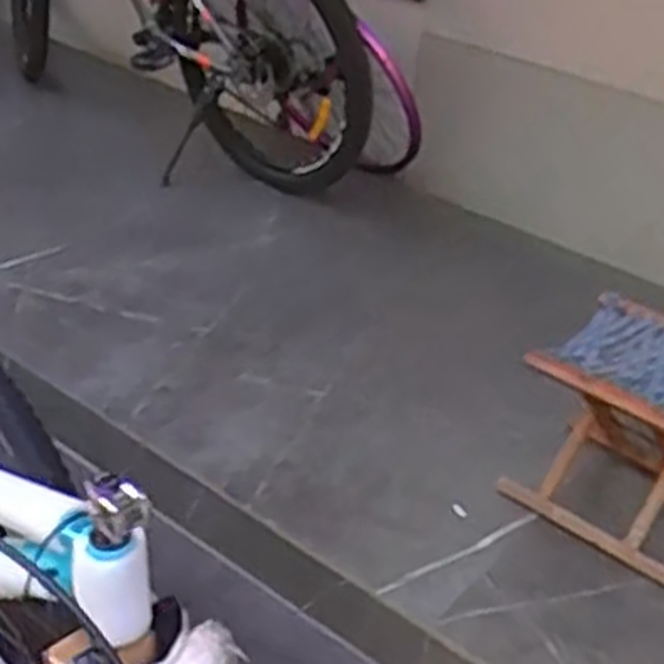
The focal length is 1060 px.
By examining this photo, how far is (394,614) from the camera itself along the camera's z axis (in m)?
1.513

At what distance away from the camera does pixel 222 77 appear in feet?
7.571

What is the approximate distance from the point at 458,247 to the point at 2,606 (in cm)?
125.9

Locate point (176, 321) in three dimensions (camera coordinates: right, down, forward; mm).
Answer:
(-298, -21, 2014)

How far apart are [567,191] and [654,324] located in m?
0.626

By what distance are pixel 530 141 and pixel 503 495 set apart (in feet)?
2.836

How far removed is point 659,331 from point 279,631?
72.1 centimetres

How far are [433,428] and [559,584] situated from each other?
336 millimetres

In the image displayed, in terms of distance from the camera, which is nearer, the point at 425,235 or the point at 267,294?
the point at 267,294

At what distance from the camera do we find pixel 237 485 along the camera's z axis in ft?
5.593

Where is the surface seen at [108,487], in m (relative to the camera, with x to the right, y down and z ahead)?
(-0.242, 0.168, 1.122)

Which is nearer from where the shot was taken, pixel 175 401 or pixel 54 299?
pixel 175 401

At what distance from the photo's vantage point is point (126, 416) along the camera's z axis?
1.816 metres

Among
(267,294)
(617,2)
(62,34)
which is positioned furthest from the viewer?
(62,34)

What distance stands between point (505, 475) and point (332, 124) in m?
0.850

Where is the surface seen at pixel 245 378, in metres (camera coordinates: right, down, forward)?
(-0.155, 0.083, 1.875)

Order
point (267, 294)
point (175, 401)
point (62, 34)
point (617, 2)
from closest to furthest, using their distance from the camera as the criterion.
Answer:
point (175, 401), point (267, 294), point (617, 2), point (62, 34)

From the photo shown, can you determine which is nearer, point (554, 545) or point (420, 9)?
point (554, 545)

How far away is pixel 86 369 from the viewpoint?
1.966 meters

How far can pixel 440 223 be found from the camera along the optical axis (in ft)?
7.675

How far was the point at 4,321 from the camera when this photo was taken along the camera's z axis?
2.011 metres

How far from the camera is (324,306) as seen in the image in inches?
81.39

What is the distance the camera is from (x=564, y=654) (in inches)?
58.53
